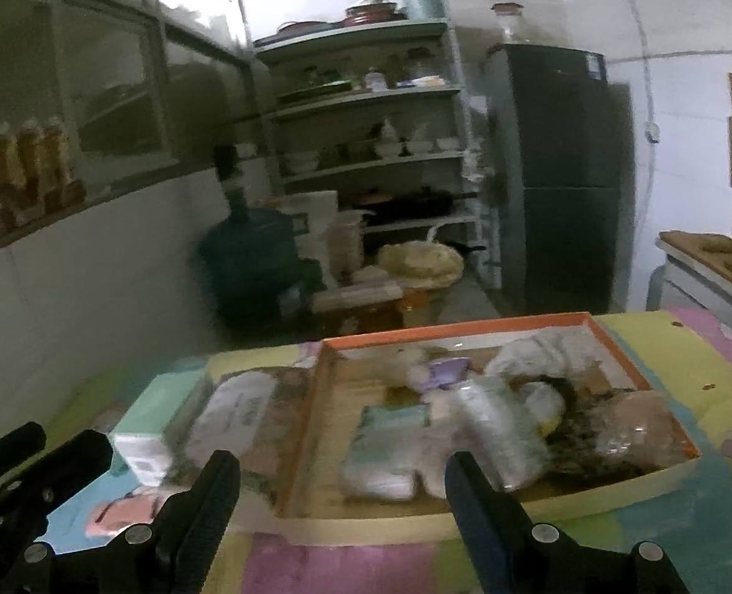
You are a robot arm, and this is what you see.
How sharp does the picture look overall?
The picture is soft and blurry, with smeared detail on many objects.
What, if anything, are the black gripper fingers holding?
Nothing
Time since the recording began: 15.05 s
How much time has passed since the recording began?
15.05 seconds
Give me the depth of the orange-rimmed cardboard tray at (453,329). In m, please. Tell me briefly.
Somewhere near 0.397 m.
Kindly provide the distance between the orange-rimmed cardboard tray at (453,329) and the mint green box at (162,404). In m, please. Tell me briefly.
Roughly 0.294 m.
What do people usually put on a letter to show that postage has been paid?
A postage stamp
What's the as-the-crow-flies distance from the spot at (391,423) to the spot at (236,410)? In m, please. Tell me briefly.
My estimate is 0.119 m.
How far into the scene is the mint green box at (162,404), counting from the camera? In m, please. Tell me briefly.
Estimated at 0.281 m.
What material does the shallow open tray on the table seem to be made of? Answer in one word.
Cardboard
